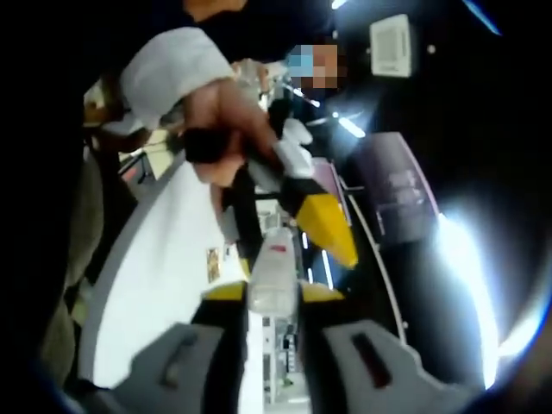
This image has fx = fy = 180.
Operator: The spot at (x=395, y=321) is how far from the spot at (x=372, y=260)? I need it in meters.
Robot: 1.42
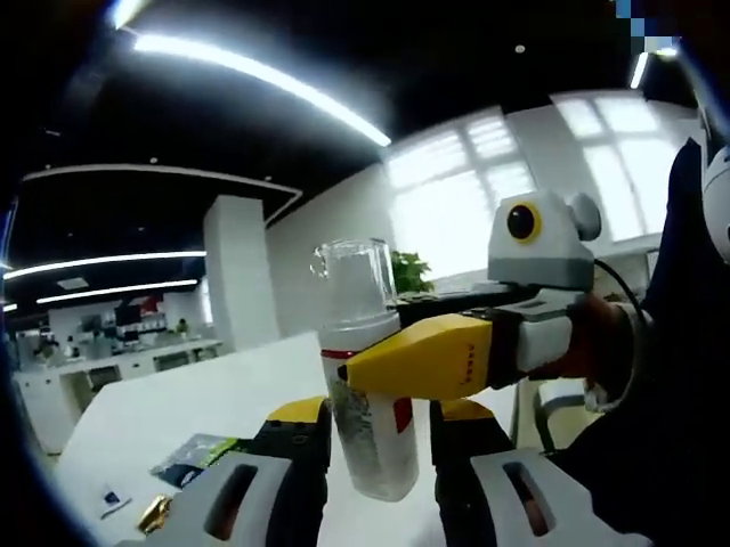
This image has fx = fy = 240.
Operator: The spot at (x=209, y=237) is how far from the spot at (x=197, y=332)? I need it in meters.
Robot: 2.43
